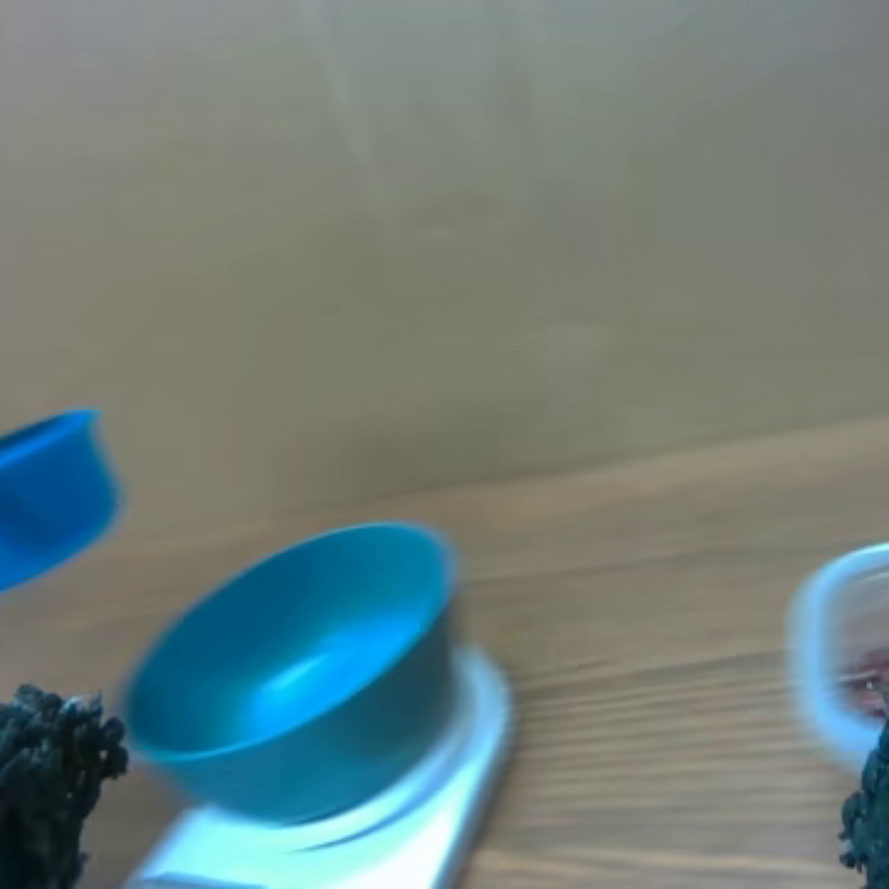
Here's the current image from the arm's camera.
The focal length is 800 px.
(1) Forward distance along the gripper's pointing direction, fingertips to the small blue scoop? Use a full sentence.
Solution: The fingertips would draw even with the small blue scoop after a forward move of 17.5 centimetres.
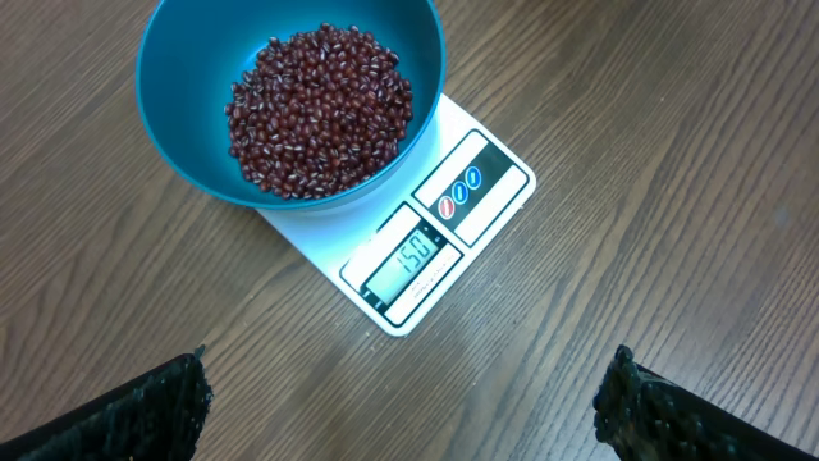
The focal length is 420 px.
(2) Forward distance along the gripper's pointing direction, fingertips to the display? Use a full sentence.
Solution: The fingertips would draw even with the display after a forward move of 17.3 centimetres.
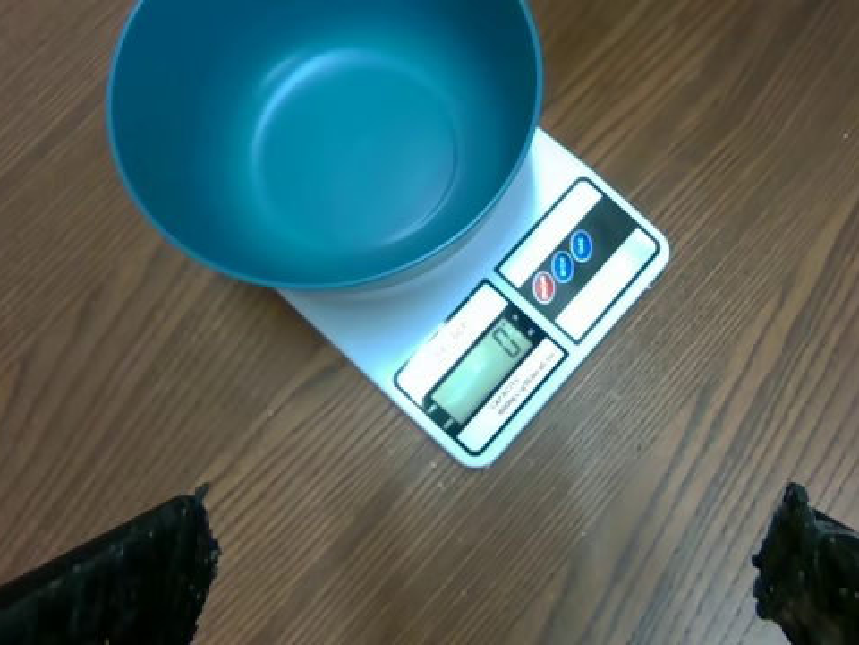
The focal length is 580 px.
(3) Forward distance along the gripper's pointing direction, fingertips to the display? Use a full sentence.
Solution: The fingertips would draw even with the display after a forward move of 17.8 centimetres.
